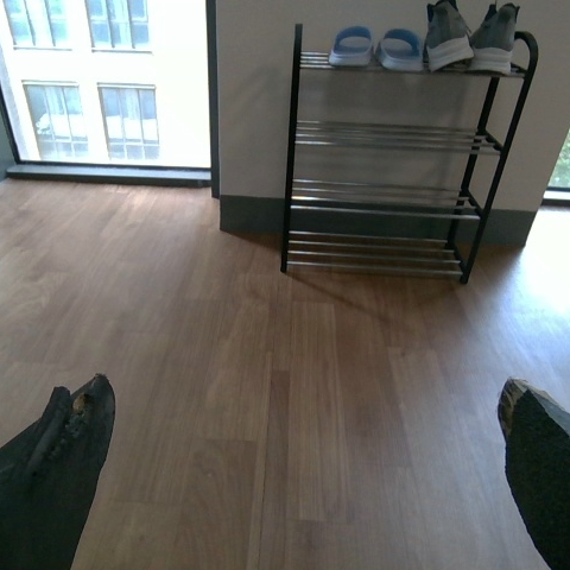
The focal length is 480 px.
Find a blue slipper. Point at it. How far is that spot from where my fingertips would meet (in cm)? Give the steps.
Where the fingertips would meet: pixel (301, 391), depth ≈ 10.2 cm
Blue slipper: pixel (353, 44), depth ≈ 96.7 cm
Ahead = object depth − fingertip depth = 96.7 − 10.2 = 86.5 cm
Right of the fingertips ≈ 18.4 cm
Down from the fingertips ≈ -53.0 cm
Straight-line distance = √(ahead² + right² + down²) = √(86.5² + 18.4² + (-53.0)²) = 103.1 cm
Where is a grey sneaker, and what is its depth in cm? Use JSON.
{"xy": [448, 46], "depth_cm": 87.4}
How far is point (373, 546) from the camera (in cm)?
62.1
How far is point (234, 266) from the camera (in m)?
1.221
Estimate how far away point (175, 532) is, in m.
0.627
